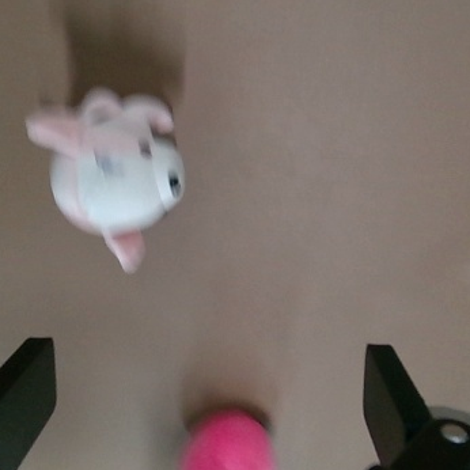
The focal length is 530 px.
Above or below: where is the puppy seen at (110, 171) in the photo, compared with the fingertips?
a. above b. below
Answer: a. above
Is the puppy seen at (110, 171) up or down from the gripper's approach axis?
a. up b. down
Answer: a. up
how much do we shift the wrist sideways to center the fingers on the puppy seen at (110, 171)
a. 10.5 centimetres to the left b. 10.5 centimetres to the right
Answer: a. 10.5 centimetres to the left
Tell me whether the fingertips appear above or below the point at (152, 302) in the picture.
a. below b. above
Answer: a. below
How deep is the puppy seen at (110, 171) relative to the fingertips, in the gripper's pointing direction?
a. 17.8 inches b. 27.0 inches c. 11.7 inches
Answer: c. 11.7 inches
